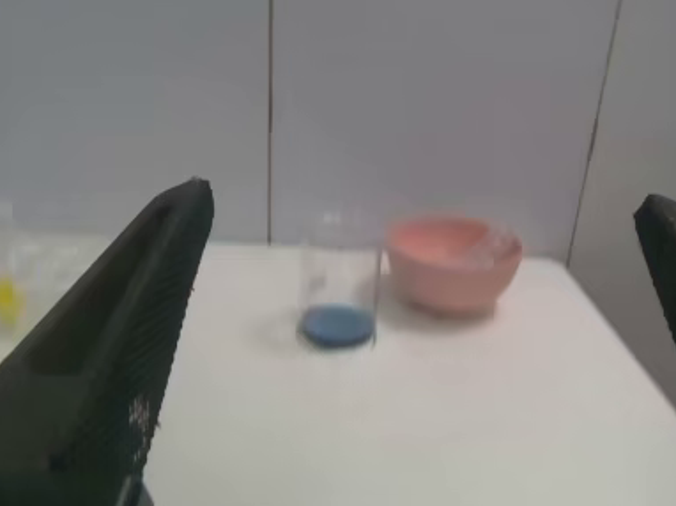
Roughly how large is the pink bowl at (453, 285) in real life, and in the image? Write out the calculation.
Real size ≈ 12.7 cm
Opposite edges: (390, 265), (517, 265)
Size in pixels = 517 - 390 = 127 px
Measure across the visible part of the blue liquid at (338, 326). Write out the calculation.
Real size ≈ 6.8 cm
Opposite edges: (301, 326), (374, 326)
Size in pixels = 374 - 301 = 73 px
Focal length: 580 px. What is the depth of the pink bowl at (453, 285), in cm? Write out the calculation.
Distance from the camera = focal length · real size / size in pixels = 580 · 12.7 / 127 = 58.0 cm
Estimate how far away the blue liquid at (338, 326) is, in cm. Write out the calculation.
Distance from the camera = focal length · real size / size in pixels = 580 · 6.8 / 73 = 54.0 cm
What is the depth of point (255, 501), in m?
0.37
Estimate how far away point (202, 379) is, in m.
0.48
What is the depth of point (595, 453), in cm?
42.9
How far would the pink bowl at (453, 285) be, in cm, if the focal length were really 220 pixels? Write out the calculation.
Distance from the camera = focal length · real size / size in pixels = 220 · 12.7 / 127 = 22.0 cm
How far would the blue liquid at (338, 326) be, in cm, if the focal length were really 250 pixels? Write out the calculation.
Distance from the camera = focal length · real size / size in pixels = 250 · 6.8 / 73 = 23.3 cm
